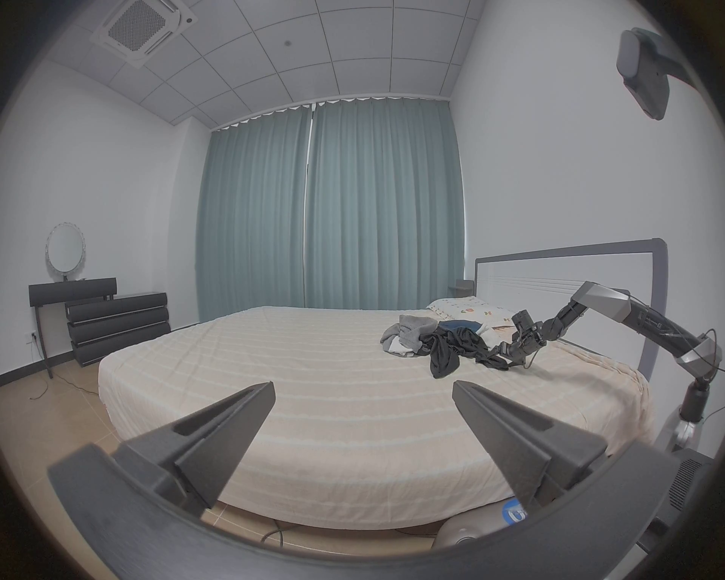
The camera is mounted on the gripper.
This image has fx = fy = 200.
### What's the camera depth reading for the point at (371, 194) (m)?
About 1.90 metres from the camera.

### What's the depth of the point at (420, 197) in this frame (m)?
Looks like 1.87 metres.

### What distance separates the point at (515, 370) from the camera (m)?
Maybe 0.53 metres.

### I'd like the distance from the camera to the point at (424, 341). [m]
That's 0.74 metres.

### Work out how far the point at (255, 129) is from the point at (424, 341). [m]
roughly 3.07 metres

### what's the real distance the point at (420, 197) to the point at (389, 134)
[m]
About 0.83 metres, straight-line.

